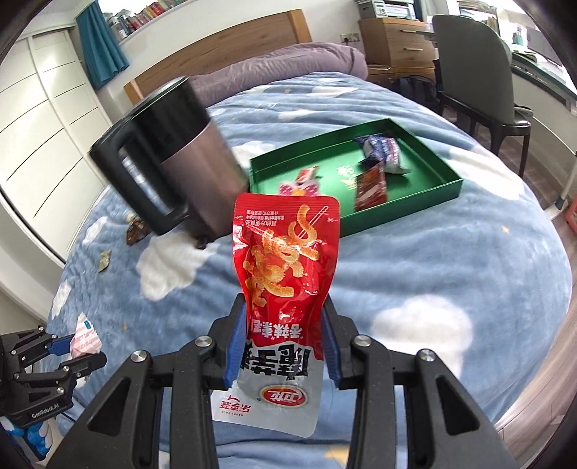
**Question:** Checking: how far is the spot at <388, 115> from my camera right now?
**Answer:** Roughly 41.8 cm

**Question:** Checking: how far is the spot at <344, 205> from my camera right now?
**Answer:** Roughly 30.0 cm

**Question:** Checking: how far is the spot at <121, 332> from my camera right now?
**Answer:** Roughly 27.9 cm

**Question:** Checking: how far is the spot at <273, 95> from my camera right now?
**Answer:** Roughly 77.1 cm

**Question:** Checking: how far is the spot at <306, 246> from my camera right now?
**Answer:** Roughly 11.9 cm

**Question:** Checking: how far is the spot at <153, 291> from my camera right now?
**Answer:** Roughly 31.0 cm

